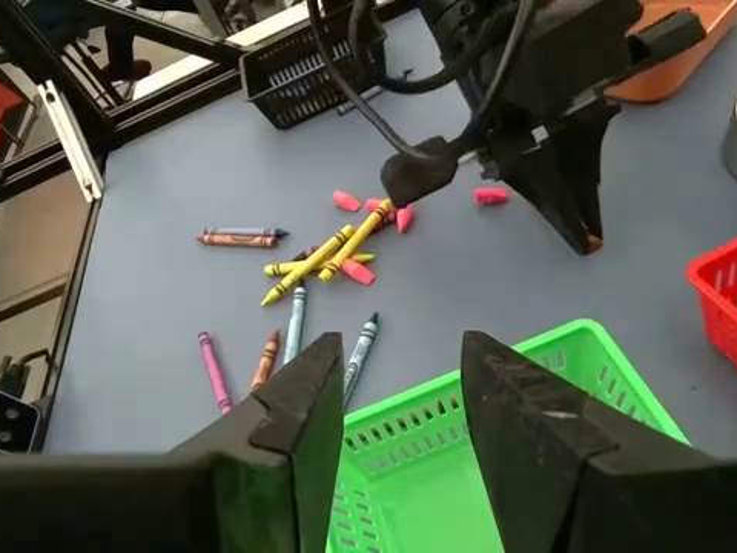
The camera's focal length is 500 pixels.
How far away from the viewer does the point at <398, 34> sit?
59.0 cm

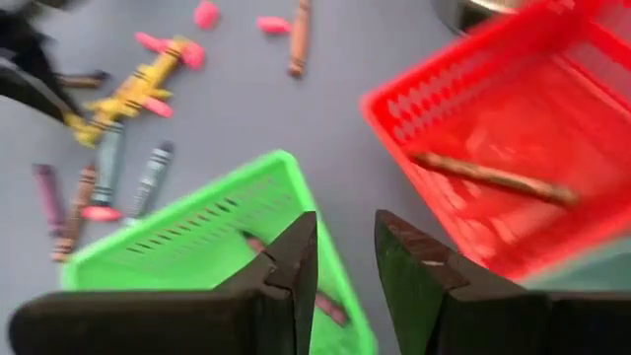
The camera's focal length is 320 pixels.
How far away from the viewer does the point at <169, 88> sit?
30.1 cm

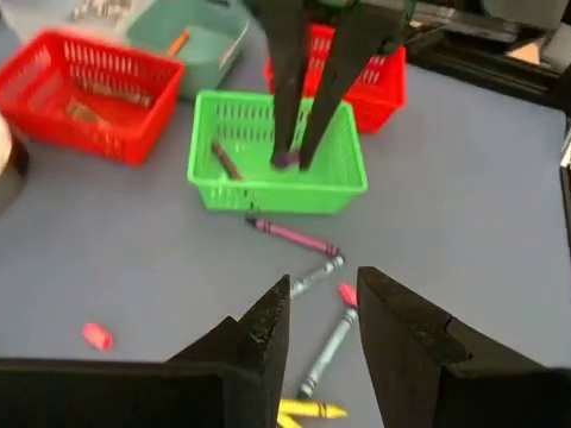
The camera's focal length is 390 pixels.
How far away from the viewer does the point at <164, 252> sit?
33.2 cm

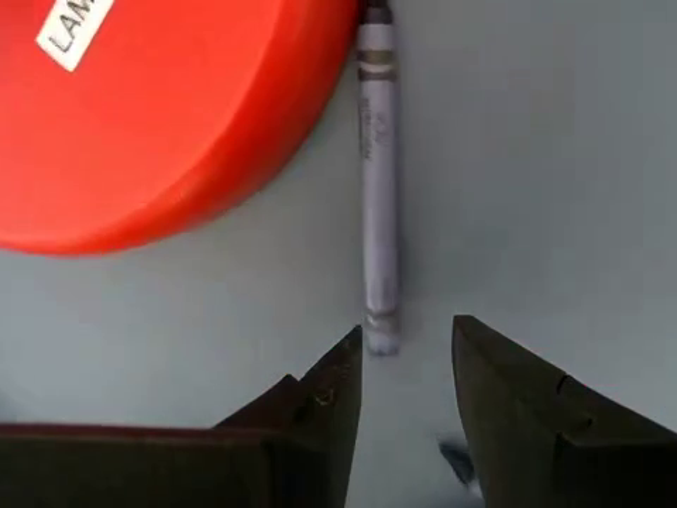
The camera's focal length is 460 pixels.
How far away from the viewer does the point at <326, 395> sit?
6.7 cm

